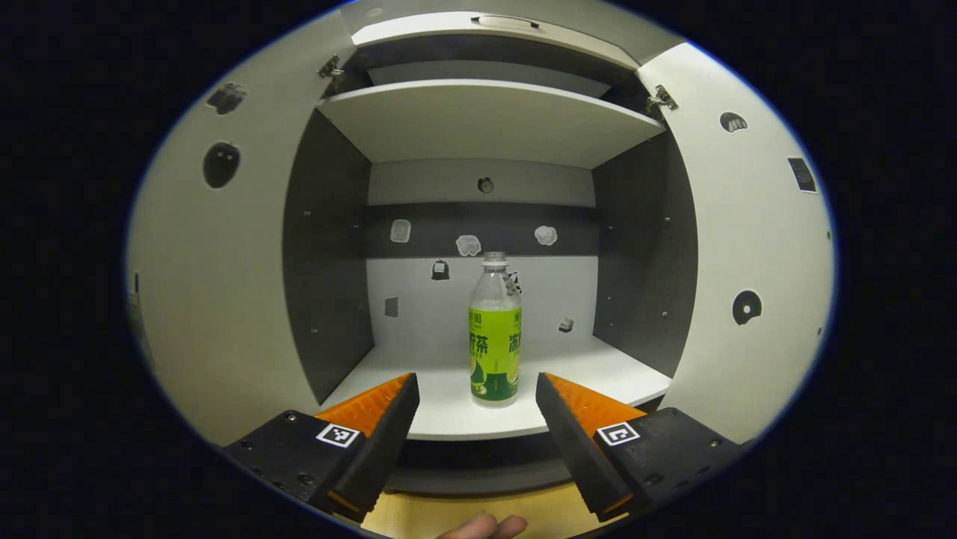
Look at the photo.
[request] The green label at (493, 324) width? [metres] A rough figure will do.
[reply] 0.05 metres wide.
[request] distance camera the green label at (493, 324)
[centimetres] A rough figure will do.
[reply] Roughly 24 centimetres from the viewpoint.
